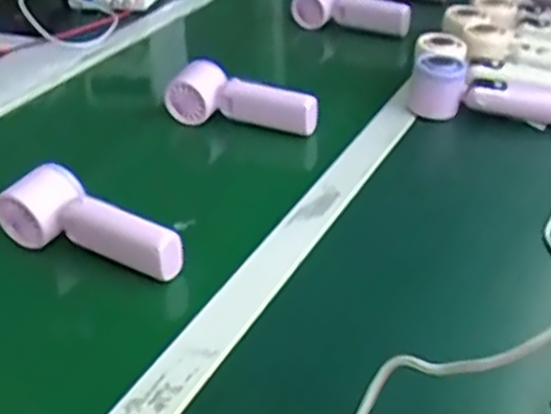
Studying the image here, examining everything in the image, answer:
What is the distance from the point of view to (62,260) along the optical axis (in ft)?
2.00

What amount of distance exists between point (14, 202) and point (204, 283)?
1.018 ft

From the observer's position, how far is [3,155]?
85.2cm

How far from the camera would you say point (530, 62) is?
0.82 m

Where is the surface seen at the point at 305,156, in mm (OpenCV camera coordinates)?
(33, -56, 786)

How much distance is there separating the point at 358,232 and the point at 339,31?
0.52m

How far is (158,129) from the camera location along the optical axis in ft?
2.67

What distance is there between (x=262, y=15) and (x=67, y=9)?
397 mm

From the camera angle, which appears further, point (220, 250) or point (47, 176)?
point (220, 250)

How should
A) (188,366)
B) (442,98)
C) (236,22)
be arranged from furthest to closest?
(236,22) > (442,98) > (188,366)

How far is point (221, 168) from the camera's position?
81.0cm

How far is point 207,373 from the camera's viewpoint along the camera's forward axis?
47.4 cm

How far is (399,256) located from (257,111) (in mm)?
251

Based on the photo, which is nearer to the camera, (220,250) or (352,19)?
(220,250)

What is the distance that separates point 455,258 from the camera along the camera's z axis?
0.59 m

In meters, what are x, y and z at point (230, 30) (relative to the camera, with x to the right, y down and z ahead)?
(-0.085, -0.329, 1.340)

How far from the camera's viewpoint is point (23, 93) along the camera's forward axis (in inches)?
35.01

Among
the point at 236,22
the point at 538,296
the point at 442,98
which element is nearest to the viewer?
the point at 538,296

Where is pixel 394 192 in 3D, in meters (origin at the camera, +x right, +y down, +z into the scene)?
(0.099, -0.012, 0.585)

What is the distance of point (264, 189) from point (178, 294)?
25.1 centimetres

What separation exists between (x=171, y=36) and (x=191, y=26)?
9.3 cm

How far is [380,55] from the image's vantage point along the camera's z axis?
1061 millimetres

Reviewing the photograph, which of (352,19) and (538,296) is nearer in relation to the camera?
(538,296)
